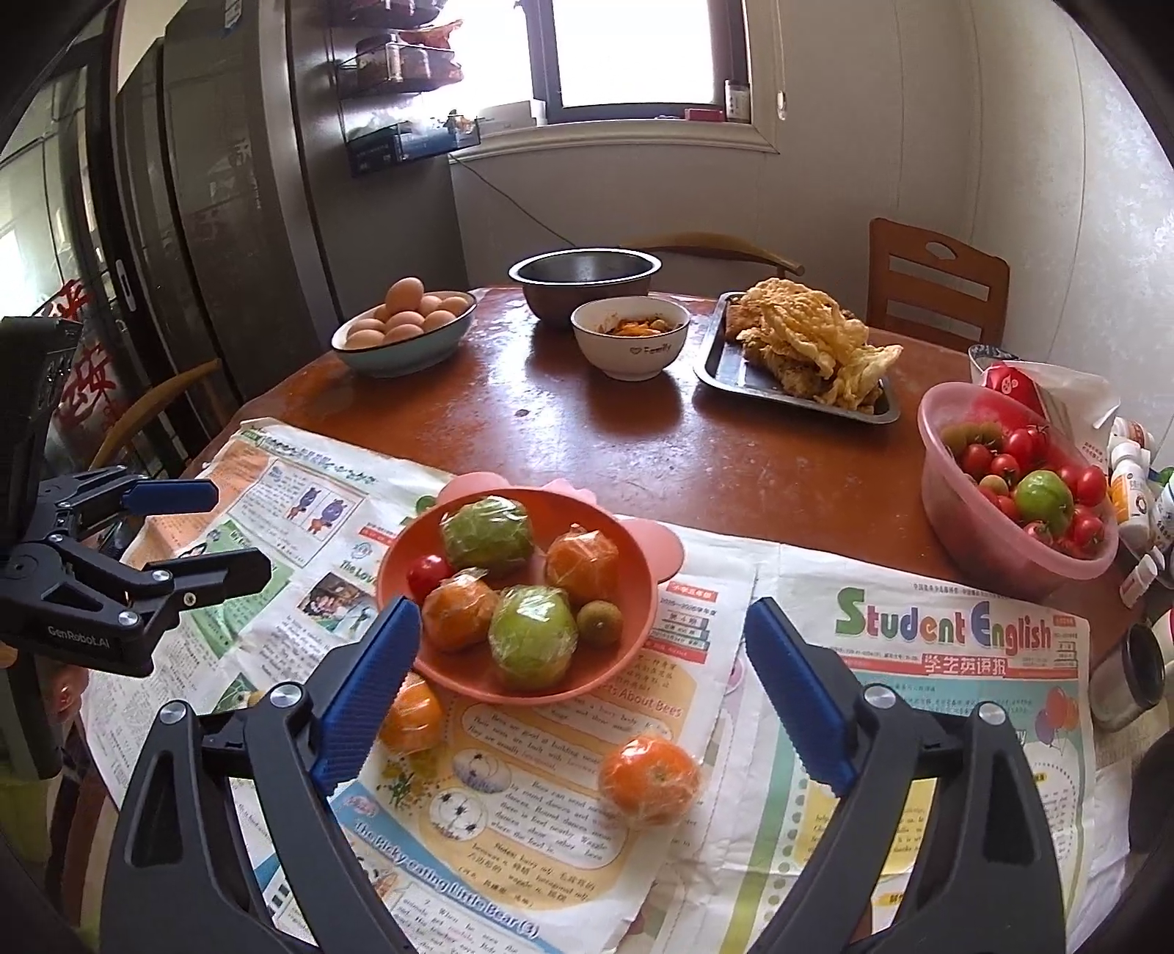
Which is nearer in depth, the white bowl seen at column 625, row 359 or the orange plate? -> the orange plate
Is the white bowl seen at column 625, row 359 small enough across to fit a 20 cm opening? Yes or no? -> yes
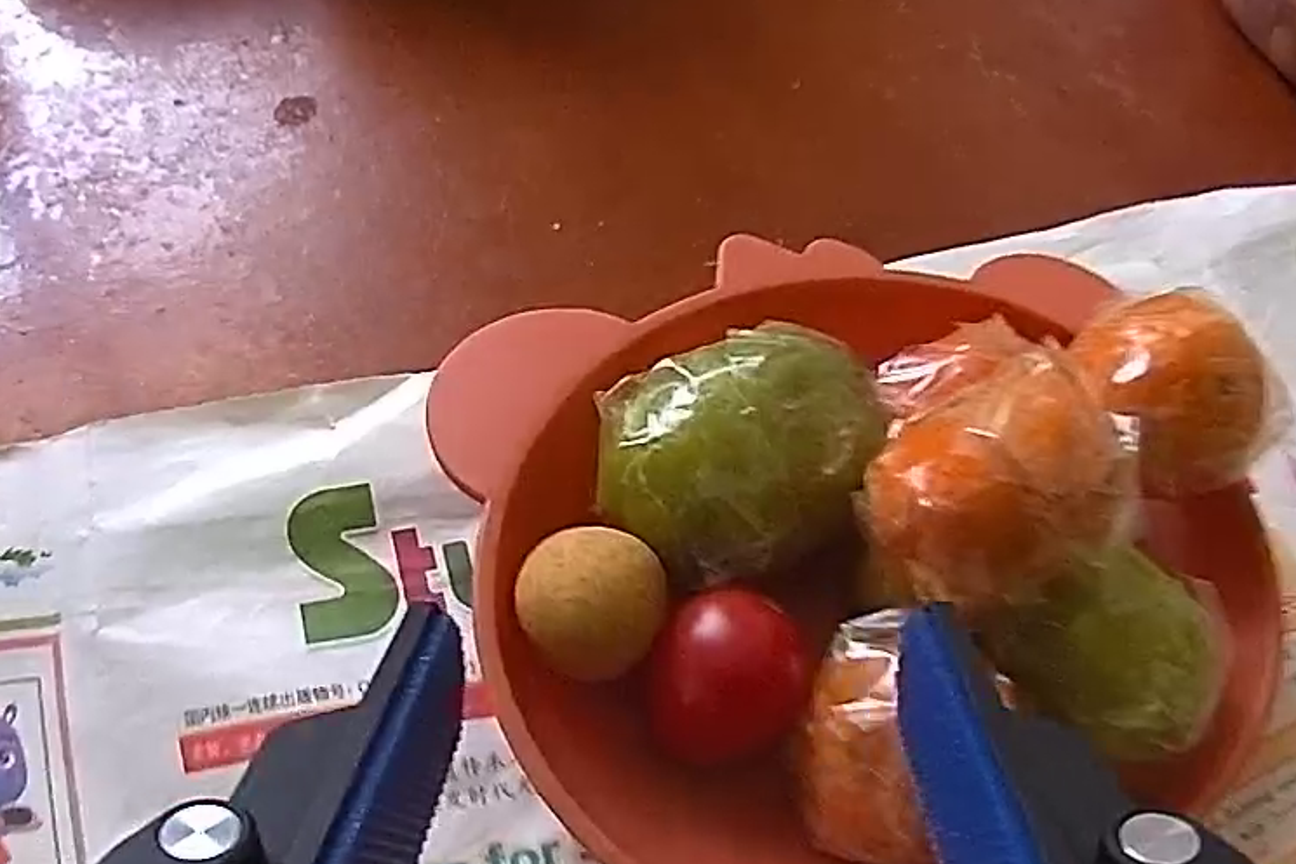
Is the small yellow fruit seen at column 592, row 588 small enough across to fit a 1.3 cm opening? Yes or no? -> no
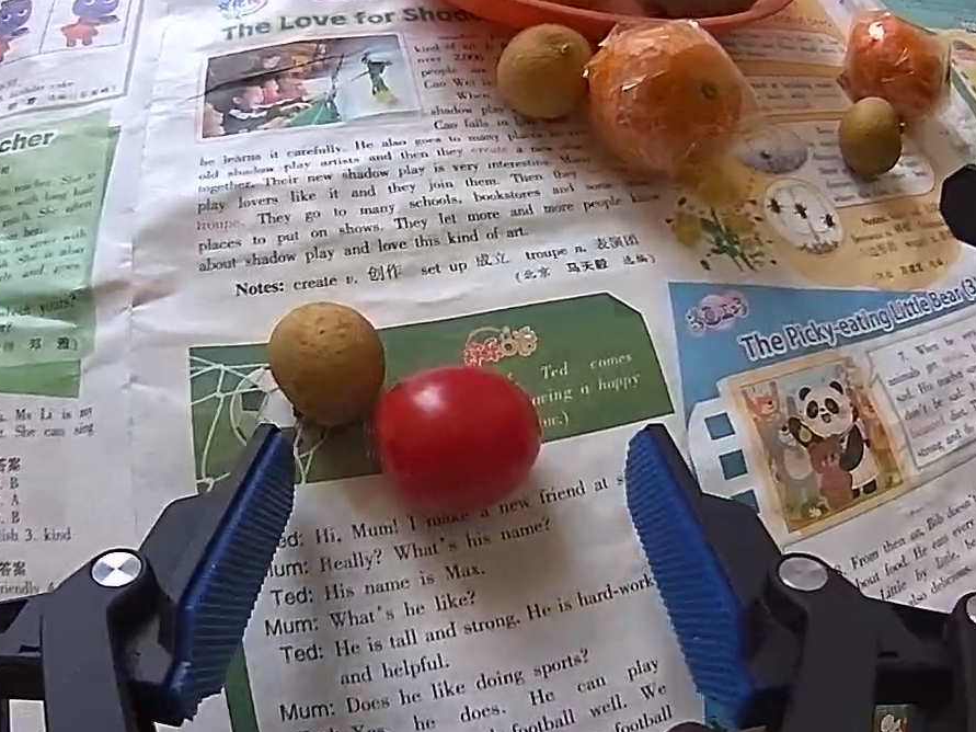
Is the red tomato seen at column 459, row 436 small enough across to fit a 6 cm opening? Yes or no? -> yes
